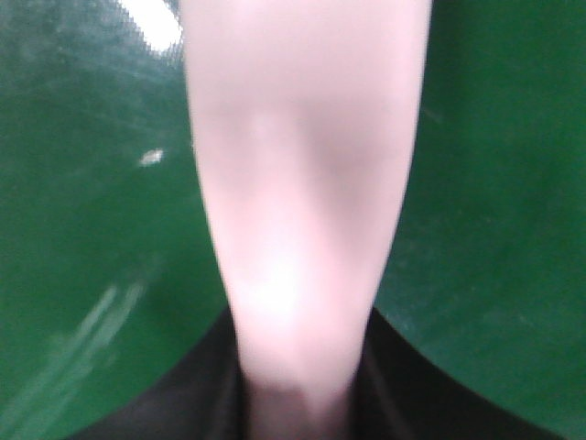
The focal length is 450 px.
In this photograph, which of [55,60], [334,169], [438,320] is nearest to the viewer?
[334,169]

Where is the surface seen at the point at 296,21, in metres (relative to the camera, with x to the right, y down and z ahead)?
(0.000, -0.029, 0.073)

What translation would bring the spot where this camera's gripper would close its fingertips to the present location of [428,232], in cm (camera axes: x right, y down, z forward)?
(4.5, -2.0, 3.1)

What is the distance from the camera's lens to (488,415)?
0.204ft

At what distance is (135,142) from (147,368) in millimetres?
87

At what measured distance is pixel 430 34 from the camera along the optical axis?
0.422 feet

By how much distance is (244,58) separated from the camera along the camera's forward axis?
0.251 feet

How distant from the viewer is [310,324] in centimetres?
8.5

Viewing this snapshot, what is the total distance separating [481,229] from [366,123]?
0.290ft

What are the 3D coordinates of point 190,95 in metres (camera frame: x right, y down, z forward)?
(-0.020, -0.021, 0.089)

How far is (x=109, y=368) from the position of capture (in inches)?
6.67

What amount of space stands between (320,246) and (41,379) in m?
0.145

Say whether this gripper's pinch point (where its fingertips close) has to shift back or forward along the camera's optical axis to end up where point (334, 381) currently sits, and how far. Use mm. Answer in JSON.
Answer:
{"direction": "back", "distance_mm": 32}

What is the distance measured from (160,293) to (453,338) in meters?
0.107

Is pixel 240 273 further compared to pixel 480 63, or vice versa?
pixel 480 63

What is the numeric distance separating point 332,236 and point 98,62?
91 mm

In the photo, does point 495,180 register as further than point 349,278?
Yes

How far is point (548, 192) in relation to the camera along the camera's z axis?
14.7cm

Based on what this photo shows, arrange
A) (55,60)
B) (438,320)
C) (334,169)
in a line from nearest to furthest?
1. (334,169)
2. (55,60)
3. (438,320)

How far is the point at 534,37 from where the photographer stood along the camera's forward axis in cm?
13.0

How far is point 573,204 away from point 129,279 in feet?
0.492

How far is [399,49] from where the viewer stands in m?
0.081

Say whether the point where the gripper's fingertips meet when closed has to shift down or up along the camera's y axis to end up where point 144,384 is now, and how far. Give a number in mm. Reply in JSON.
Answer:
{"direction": "down", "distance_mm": 39}

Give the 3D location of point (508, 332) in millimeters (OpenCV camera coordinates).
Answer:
(78, 47, 167)

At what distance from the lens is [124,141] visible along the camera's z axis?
13.8 centimetres

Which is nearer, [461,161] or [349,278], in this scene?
[349,278]

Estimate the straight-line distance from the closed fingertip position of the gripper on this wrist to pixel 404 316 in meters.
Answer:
0.059
